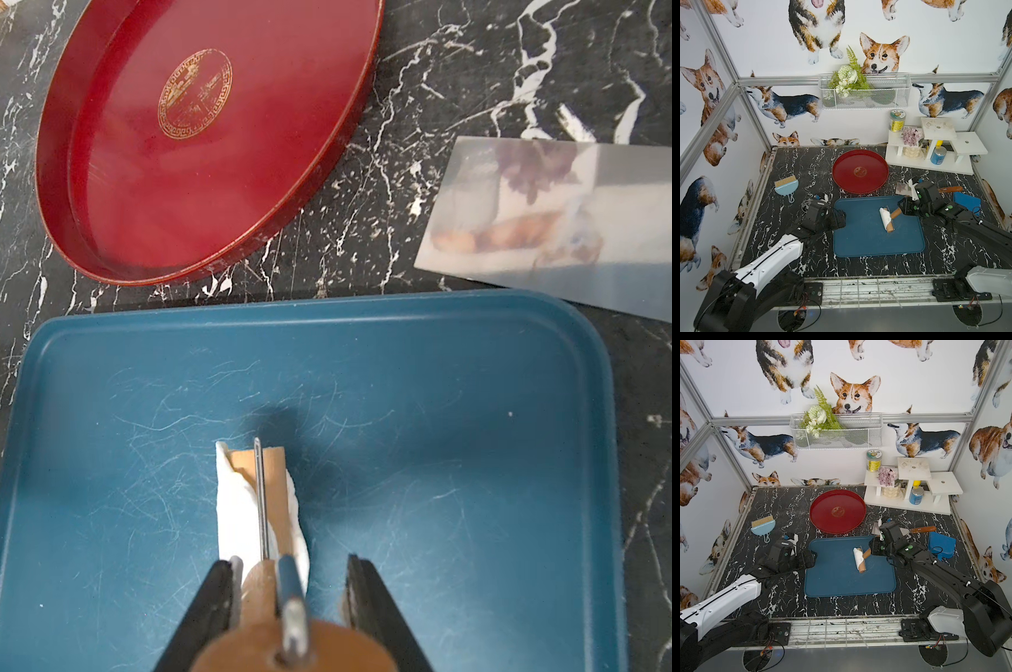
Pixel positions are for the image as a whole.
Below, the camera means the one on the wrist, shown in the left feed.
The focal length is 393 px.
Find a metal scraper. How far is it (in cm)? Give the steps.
Position in the image: (631, 242)
Opposite edges: (642, 316), (653, 147)
Size in pixels = √((653 - 642)² + (316 - 147)²) = 169 px
Real size ≈ 6.9 cm
Distance = focal length × real size / size in pixels = 393 × 6.9 / 169 = 16.0 cm
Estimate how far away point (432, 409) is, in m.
0.183
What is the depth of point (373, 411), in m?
0.194
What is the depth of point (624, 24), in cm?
18.2
